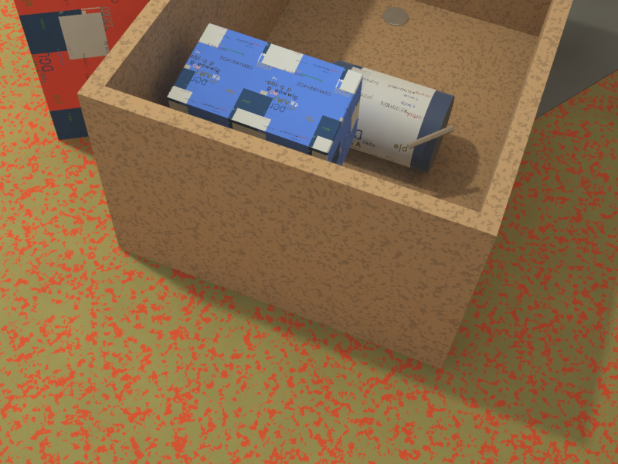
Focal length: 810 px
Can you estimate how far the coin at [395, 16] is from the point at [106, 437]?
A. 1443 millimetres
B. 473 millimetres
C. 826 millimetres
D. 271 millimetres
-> B
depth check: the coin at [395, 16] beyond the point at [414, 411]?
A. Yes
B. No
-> A
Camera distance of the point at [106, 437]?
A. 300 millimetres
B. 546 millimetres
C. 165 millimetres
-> B
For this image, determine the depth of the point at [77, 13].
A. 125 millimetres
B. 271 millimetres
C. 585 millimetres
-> C
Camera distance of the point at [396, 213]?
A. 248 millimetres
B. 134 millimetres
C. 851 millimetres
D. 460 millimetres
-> D
